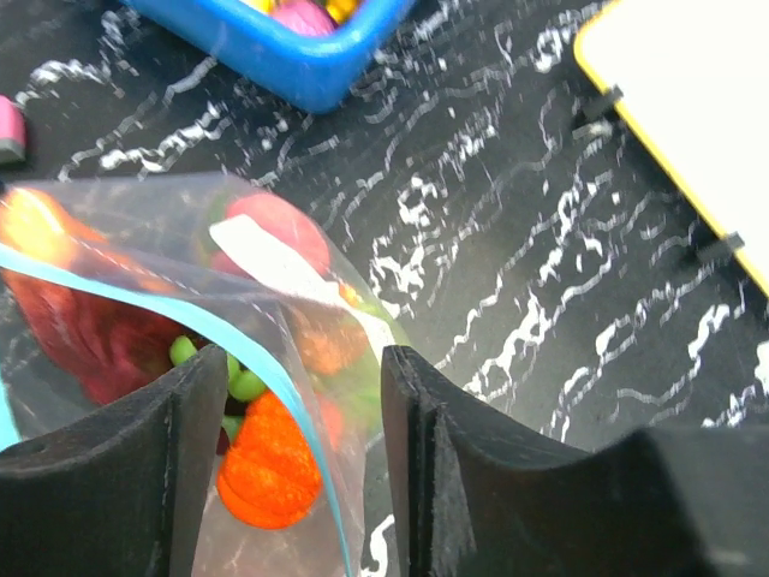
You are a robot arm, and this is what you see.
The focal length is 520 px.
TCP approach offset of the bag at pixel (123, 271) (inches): 1.8
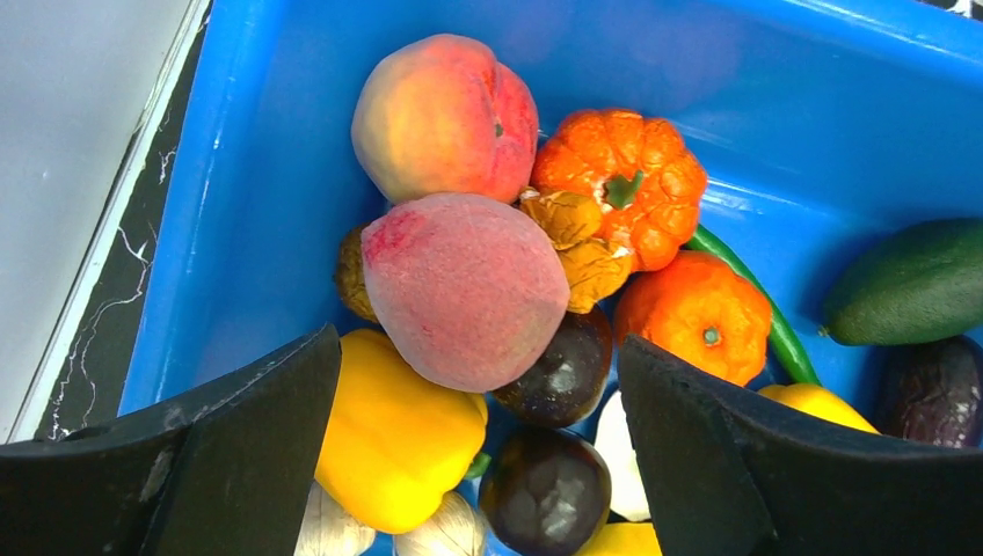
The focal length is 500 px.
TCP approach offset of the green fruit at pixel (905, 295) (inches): 2.6
